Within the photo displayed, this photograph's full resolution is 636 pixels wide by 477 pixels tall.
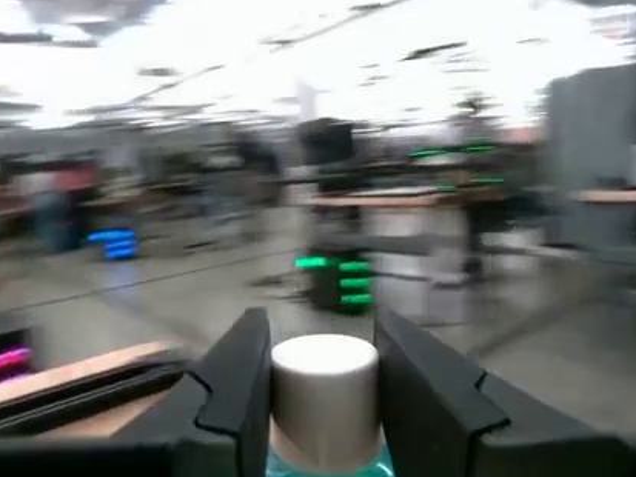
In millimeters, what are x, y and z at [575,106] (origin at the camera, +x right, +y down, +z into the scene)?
(2208, -1136, 4478)

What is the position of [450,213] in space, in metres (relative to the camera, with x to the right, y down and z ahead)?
(0.941, -0.182, 3.663)

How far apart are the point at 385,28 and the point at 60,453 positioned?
201.65 inches

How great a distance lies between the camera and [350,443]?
0.287 feet

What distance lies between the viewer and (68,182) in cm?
540.3

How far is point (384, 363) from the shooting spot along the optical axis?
94 millimetres

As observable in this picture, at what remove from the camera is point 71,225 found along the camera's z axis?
552.5cm

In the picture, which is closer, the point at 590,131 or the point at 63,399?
the point at 63,399

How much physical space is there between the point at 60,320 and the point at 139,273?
5.228 ft

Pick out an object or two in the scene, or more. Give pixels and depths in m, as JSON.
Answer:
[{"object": "teal-and-white toothbrush", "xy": [322, 434], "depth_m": 0.086}]

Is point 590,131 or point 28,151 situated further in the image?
point 28,151

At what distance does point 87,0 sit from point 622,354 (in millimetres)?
5243

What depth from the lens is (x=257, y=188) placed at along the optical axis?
569.4 cm

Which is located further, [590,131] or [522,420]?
[590,131]

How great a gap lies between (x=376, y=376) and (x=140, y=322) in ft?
12.781

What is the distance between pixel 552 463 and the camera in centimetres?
4.9

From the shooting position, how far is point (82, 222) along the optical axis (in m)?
5.570

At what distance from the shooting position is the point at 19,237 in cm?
534.6
